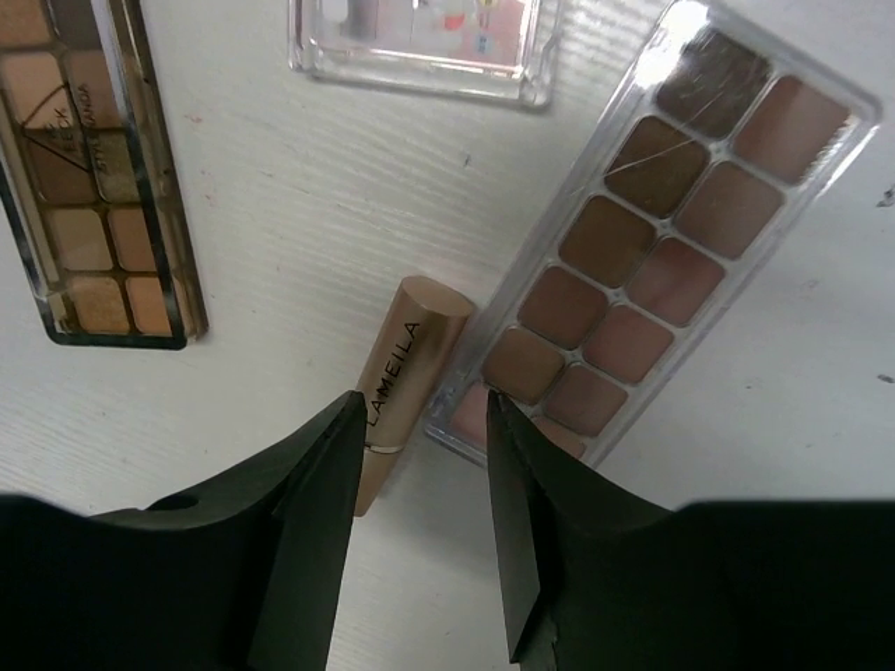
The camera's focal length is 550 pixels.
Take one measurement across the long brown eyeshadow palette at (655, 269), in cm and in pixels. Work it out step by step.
Real size ≈ 5.4 cm
Opposite edges: (551, 205), (723, 310)
Apparent size = sqrt((723 - 551)^2 + (310 - 205)^2) = 202 px
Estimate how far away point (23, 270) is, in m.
0.181
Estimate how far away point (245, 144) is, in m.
0.152
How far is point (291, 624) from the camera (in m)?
0.081
